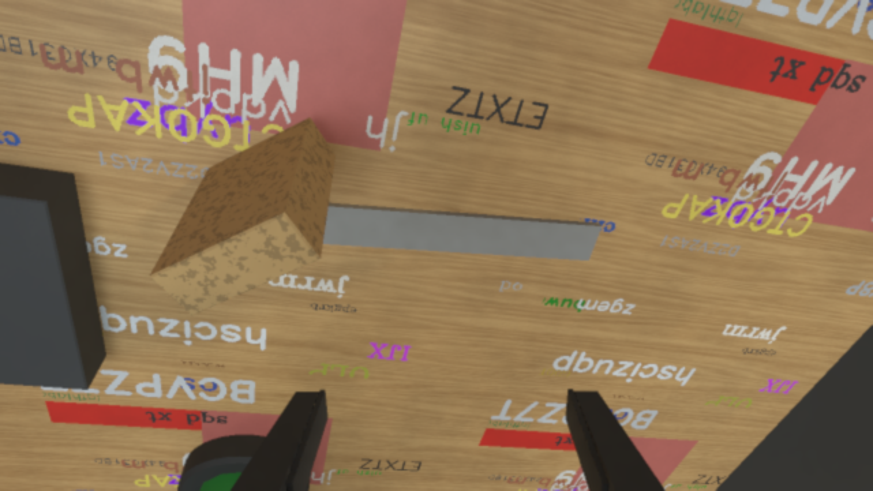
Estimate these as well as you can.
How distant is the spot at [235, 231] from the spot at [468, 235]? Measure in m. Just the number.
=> 0.131
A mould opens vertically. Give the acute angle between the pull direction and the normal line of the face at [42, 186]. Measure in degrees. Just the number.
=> 90
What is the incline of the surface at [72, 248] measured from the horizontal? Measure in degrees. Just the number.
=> 90
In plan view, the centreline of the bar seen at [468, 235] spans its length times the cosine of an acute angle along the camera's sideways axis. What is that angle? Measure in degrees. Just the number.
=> 8
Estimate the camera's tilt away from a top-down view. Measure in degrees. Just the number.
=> 36
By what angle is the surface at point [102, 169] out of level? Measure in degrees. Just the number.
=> 0
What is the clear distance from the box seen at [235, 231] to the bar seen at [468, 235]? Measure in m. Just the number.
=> 0.006
